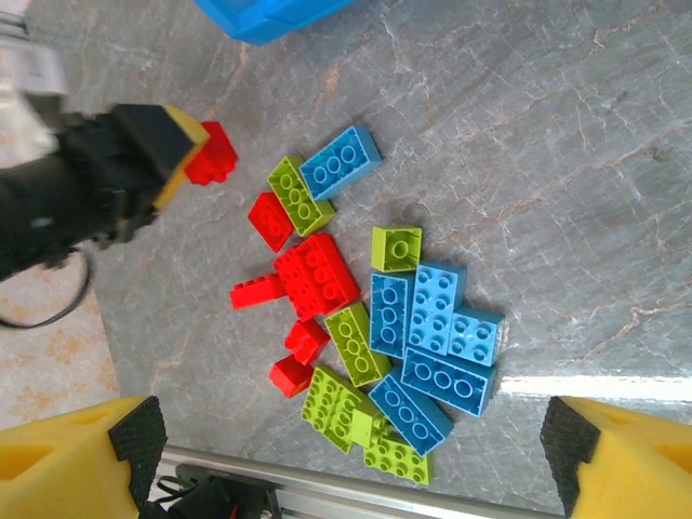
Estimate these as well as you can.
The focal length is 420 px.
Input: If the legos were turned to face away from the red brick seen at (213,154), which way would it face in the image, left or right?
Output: right
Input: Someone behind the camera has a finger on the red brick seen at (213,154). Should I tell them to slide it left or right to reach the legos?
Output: right
